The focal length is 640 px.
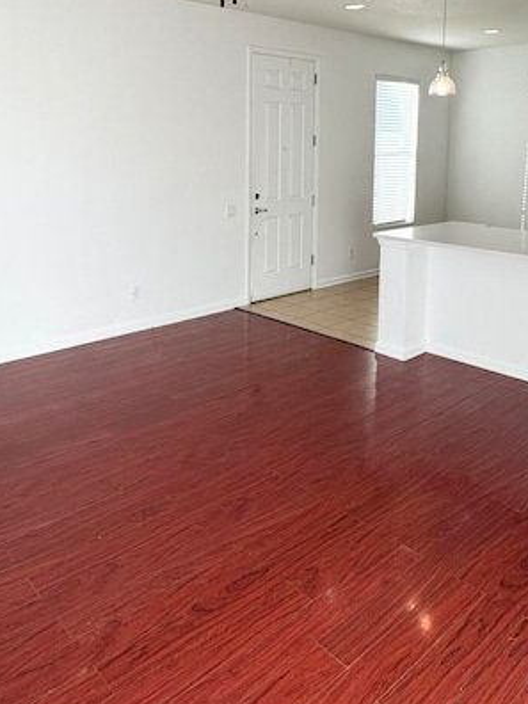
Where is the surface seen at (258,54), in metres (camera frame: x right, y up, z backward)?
(-0.04, 2.87, -5.68)

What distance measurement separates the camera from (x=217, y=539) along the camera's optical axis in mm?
2953

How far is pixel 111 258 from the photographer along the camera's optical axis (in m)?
5.20

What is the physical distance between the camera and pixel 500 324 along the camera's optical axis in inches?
191

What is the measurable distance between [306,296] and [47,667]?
4.96 metres

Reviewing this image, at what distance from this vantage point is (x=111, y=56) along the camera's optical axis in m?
4.66

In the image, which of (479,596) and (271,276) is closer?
(479,596)

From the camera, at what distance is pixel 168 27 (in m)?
4.93

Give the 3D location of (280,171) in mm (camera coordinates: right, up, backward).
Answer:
(162, 1858, -6272)

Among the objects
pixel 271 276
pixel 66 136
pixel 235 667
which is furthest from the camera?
pixel 271 276

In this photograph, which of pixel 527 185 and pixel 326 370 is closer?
pixel 326 370

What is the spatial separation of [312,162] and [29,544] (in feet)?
16.0

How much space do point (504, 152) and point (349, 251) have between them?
249 centimetres

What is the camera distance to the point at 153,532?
2984mm

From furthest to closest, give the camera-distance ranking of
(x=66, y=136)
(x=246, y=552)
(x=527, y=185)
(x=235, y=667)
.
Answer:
1. (x=527, y=185)
2. (x=66, y=136)
3. (x=246, y=552)
4. (x=235, y=667)

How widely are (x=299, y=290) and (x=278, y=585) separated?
4552 millimetres

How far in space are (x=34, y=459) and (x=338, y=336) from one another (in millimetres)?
2852

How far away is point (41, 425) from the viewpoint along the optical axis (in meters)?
3.89

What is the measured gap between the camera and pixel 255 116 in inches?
230

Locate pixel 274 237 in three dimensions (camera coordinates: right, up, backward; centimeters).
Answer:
(10, 121, -647)

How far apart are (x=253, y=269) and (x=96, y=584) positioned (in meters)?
4.10

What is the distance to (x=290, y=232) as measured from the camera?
261 inches

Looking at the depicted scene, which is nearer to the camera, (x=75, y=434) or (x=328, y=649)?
(x=328, y=649)
